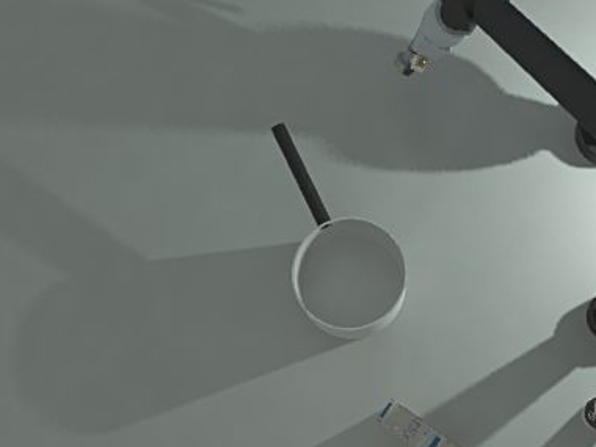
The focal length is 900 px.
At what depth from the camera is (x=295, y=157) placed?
135.8cm

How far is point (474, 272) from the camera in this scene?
4.573ft

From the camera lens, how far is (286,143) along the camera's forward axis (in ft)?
4.462

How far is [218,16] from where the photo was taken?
1.569 meters

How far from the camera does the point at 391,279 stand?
4.597 ft

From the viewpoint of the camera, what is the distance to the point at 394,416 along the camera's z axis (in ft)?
4.116

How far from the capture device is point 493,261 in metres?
1.395

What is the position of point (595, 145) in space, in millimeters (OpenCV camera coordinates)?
(475, -126, 1394)

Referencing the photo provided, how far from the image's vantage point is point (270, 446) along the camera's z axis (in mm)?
1355

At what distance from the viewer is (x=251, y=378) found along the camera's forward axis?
1.386 meters

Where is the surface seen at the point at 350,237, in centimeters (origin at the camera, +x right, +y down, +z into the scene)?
(8.5, 2.2, 142.8)
